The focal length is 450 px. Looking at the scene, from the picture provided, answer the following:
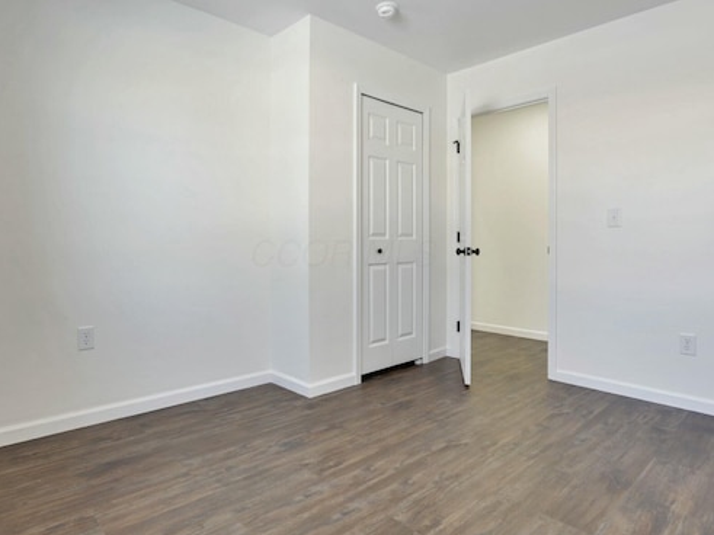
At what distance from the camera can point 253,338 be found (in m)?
3.13

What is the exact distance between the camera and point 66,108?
2279 millimetres

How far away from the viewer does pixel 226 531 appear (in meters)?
1.57

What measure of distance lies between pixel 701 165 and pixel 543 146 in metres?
2.14

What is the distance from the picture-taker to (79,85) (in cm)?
232

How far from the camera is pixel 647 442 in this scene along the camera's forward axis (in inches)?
91.4

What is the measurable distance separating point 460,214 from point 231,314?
6.69 ft

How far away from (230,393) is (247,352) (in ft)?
0.94

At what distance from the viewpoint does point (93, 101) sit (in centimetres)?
237

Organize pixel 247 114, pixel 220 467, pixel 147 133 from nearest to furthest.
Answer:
pixel 220 467
pixel 147 133
pixel 247 114

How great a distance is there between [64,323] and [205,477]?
114 cm

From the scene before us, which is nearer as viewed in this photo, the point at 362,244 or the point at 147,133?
the point at 147,133

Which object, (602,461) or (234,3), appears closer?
(602,461)

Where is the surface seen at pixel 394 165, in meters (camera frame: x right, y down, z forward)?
(0.29, -0.79, 3.42)

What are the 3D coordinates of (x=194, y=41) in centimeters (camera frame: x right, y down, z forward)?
(-102, -142, 275)

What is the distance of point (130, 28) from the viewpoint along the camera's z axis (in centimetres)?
248

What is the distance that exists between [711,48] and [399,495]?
2982 millimetres

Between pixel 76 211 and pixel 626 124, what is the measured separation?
11.0ft

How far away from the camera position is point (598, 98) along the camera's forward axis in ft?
9.98

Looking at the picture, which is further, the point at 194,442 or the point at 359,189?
the point at 359,189

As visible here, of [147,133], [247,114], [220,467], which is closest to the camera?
[220,467]

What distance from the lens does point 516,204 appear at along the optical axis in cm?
492

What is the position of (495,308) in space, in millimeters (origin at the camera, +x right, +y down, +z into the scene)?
(1540, 457, 5106)
